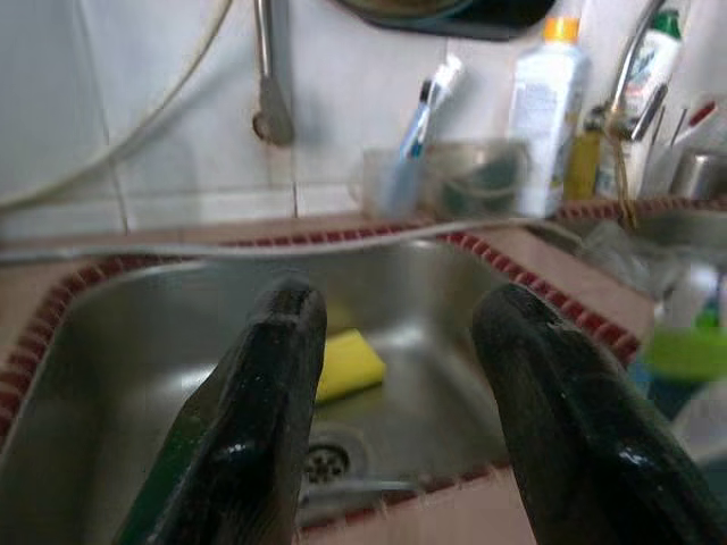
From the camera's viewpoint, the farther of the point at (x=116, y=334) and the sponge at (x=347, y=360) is the sponge at (x=347, y=360).
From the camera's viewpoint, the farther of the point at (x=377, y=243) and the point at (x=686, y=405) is the point at (x=377, y=243).
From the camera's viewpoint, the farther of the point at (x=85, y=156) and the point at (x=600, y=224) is the point at (x=600, y=224).
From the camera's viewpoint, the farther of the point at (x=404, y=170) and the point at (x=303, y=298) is the point at (x=404, y=170).
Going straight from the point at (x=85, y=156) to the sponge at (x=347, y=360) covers 34.5 cm.
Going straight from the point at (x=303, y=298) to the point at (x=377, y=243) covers 41.8 cm.
